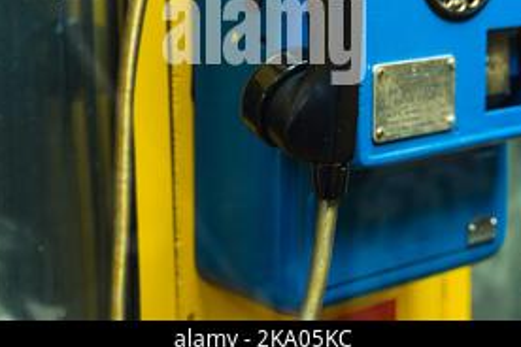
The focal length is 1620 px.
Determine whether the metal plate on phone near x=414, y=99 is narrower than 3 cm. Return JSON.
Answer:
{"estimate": false}
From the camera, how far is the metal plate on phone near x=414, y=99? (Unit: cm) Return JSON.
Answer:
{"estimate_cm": 96.8}
